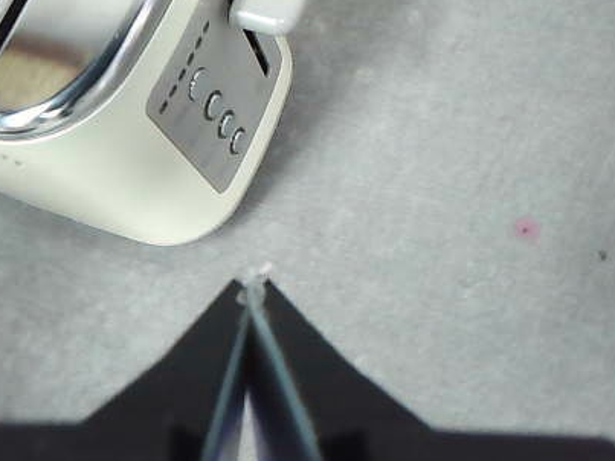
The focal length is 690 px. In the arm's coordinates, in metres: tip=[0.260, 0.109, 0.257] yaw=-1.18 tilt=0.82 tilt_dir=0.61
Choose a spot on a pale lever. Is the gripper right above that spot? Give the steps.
Pale lever: at (266, 0)
Going straight down, the gripper lands at: (367, 423)
Error right in the picture ≈ -0.023 m
Error up in the picture ≈ 0.154 m
Picture right, in the arm's axes = (cos(yaw), sin(yaw)) = (cos(-1.18), sin(-1.18)) = (0.381, -0.925)
Picture up, in the arm's axes = (-sin(yaw), cos(yaw)) = (0.925, 0.381)
Move = error right · picture right + error up · picture up = -0.023 · (0.381, -0.925) + 0.154 · (0.925, 0.381) = (0.134, 0.080) m
Goal = tip + move = (0.260, 0.109) + (0.134, 0.080) = (0.394, 0.189) m
Distance to move = √(0.134² + 0.080²) = 0.156 m
Lined up (within 0.02 m)? 0.156 ≥ 0.02, so no
